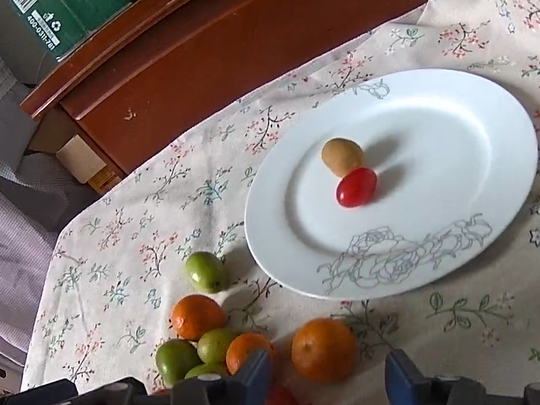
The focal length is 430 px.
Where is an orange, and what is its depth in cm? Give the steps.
Location: (326, 350)
Edge pixels: (291, 349), (358, 349)
Size in the image = 358 - 291 = 67 px
Actual size ≈ 3.3 cm
Depth = focal length * actual size / size in the image = 430 * 3.3 / 67 = 21.2 cm
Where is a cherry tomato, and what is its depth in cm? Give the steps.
Location: (358, 187)
Edge pixels: (340, 204), (373, 171)
Size in the image = sqrt((373 - 340)^2 + (204 - 171)^2) = 47 px
Actual size ≈ 3.0 cm
Depth = focal length * actual size / size in the image = 430 * 3.0 / 47 = 27.4 cm
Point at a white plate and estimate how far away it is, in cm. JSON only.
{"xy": [450, 145], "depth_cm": 26.9}
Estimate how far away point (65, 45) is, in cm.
33.1
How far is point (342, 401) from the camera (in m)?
0.207
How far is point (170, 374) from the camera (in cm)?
24.2
